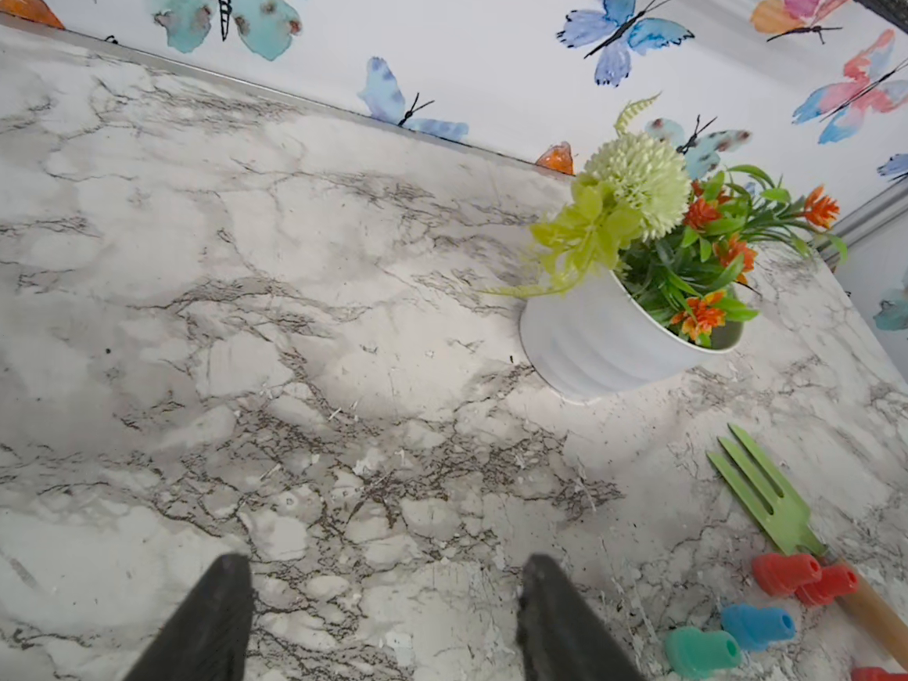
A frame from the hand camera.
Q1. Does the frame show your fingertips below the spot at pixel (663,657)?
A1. No.

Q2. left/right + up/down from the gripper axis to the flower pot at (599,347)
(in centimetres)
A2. Shift 14.9 centimetres to the right and 11.4 centimetres down.

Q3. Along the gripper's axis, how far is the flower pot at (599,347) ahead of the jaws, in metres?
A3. 0.236 metres from the fingertips.

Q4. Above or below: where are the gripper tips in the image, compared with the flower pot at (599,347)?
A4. In the image, the gripper tips are below the flower pot at (599,347).

